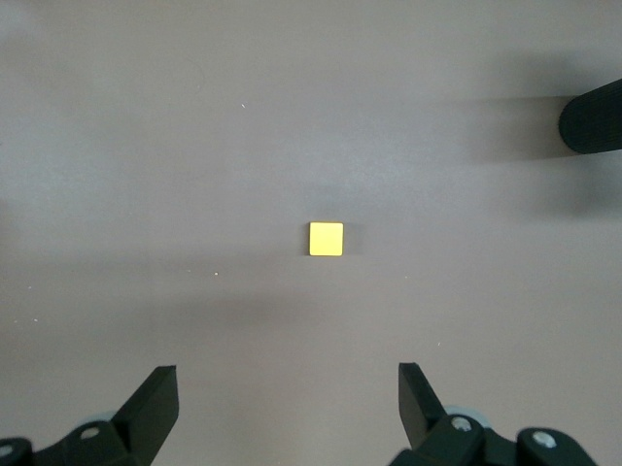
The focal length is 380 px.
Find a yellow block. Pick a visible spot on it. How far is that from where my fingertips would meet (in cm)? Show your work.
Where the fingertips would meet: at (288, 371), depth ≈ 16.4 cm
Yellow block: at (325, 233), depth ≈ 56.6 cm
Ahead = object depth − fingertip depth = 56.6 − 16.4 = 40.2 cm
Right of the fingertips ≈ 2.8 cm
Down from the fingertips ≈ -6.1 cm
Total distance = √(ahead² + right² + down²) = √(40.2² + 2.8² + (-6.1)²) = 40.8 cm
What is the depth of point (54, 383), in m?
0.633
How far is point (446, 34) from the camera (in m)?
0.591
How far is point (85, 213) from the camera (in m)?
0.611
